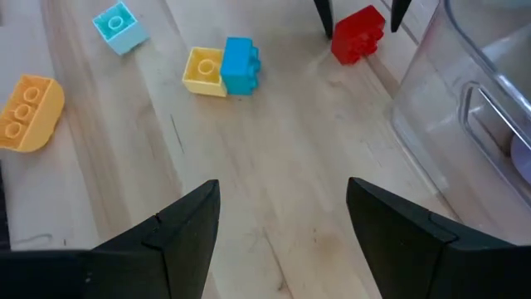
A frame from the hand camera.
- In the photo, does the small blue block at column 120, row 29 sit to the right or to the left of the fingertips?
a) right
b) left
- b)
- For horizontal alignment with the stationary gripper, must the yellow block at column 202, row 77 be moved to the left?
a) Yes
b) No
- b)
- On screen, is the yellow block at column 202, row 77 positioned down or up compared with the small blue block at column 120, row 29?
a) up
b) down
- b)
